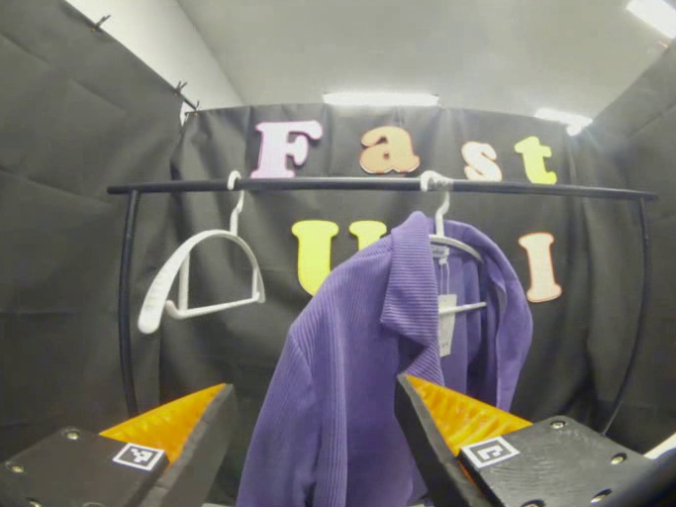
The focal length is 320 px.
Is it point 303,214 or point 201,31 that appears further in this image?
point 201,31

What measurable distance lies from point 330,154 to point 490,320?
1019mm

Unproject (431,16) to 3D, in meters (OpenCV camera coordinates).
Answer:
(0.740, -1.865, 1.573)

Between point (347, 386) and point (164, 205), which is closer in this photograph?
point (347, 386)

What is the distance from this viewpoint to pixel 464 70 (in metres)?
2.22

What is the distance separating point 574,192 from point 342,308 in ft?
1.43

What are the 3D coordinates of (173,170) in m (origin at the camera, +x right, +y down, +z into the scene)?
(-0.680, -0.382, 1.146)

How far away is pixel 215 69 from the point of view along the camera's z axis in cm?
207.7

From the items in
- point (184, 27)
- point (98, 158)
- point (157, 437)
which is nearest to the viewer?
point (157, 437)

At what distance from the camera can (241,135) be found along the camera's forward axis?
4.098ft

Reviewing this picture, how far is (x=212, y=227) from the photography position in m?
1.13

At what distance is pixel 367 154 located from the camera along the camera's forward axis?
1.24 m

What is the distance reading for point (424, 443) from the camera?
0.309 feet

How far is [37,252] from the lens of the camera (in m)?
0.55

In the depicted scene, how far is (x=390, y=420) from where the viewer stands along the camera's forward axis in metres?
0.27

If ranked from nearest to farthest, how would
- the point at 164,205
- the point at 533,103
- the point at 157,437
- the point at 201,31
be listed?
the point at 157,437, the point at 164,205, the point at 201,31, the point at 533,103

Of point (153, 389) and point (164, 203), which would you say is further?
point (164, 203)

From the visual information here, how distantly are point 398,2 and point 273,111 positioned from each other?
1400mm

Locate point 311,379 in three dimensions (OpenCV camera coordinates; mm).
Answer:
(-19, 116, 236)

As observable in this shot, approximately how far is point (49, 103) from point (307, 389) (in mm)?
1034

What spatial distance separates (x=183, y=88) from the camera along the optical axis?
1.24 metres

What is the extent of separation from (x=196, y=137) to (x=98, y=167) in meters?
0.56

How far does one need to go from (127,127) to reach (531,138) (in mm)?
1724
